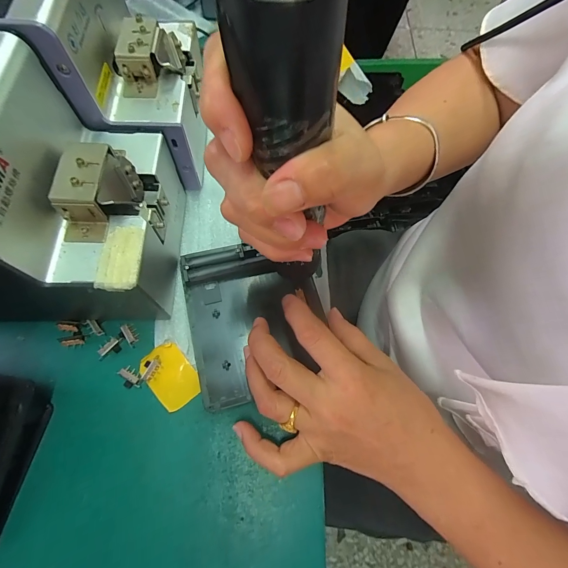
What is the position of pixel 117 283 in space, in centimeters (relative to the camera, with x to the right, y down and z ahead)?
(-10.0, 0.0, 19.0)

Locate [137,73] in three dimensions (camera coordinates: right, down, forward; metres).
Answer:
(-0.113, -0.162, 0.243)

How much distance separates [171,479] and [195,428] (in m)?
0.036

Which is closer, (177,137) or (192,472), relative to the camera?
(192,472)

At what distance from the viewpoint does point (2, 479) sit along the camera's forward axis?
201 millimetres

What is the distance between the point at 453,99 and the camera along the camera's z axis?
0.821 ft

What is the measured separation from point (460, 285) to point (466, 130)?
129mm

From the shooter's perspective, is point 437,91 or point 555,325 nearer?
point 555,325

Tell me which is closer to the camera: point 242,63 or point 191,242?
point 242,63

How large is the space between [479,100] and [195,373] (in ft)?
1.037

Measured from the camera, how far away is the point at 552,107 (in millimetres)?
159

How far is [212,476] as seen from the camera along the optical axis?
0.736 ft

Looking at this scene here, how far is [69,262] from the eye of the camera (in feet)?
0.635

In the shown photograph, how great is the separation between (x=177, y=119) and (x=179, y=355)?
0.183m

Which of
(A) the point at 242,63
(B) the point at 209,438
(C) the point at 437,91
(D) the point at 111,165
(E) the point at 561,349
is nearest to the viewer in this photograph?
(A) the point at 242,63

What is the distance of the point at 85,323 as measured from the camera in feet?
0.840

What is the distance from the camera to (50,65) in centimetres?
19.3

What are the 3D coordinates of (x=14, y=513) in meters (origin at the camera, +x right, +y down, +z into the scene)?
(-0.178, 0.151, 0.207)

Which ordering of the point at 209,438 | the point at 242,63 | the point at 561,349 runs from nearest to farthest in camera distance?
1. the point at 242,63
2. the point at 561,349
3. the point at 209,438

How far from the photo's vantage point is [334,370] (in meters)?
0.196

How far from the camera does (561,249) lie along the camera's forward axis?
0.467 ft

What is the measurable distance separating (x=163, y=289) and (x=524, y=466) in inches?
10.70

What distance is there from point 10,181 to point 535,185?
0.268m
